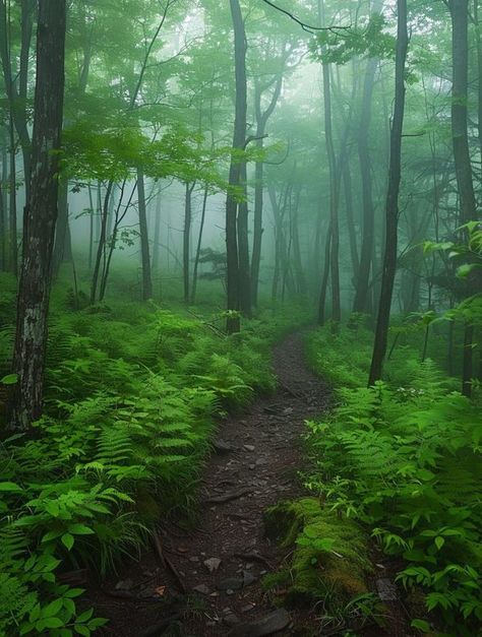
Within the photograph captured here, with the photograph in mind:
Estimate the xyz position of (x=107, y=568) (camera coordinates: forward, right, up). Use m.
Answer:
(3.32, -1.14, -2.13)

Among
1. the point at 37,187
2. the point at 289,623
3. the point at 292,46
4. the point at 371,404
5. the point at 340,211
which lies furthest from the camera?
the point at 340,211

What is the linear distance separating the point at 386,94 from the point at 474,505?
977 inches

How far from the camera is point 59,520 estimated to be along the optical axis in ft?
10.4

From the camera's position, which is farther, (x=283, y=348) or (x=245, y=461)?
(x=283, y=348)

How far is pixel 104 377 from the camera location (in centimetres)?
613

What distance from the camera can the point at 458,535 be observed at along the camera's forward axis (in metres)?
3.04

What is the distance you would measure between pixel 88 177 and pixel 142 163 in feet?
4.69

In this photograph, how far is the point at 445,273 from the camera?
14281 millimetres

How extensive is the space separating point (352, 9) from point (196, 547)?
25.5m

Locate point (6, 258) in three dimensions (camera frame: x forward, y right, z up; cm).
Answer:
(1809, -1086, 278)

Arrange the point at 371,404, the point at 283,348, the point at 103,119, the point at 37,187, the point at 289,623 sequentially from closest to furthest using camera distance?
the point at 289,623
the point at 37,187
the point at 371,404
the point at 103,119
the point at 283,348

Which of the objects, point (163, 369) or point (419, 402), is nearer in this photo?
point (419, 402)

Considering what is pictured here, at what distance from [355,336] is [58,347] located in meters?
14.6

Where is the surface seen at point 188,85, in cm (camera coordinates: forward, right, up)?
(1708, -229, 1018)

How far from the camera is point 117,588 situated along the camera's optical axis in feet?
10.6

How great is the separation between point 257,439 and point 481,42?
1703cm

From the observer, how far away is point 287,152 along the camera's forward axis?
24484mm

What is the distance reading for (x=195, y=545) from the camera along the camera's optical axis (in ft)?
13.2

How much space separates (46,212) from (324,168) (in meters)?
26.3

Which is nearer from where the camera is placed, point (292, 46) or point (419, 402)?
point (419, 402)

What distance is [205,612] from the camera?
123 inches

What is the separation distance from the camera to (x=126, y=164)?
9594 millimetres
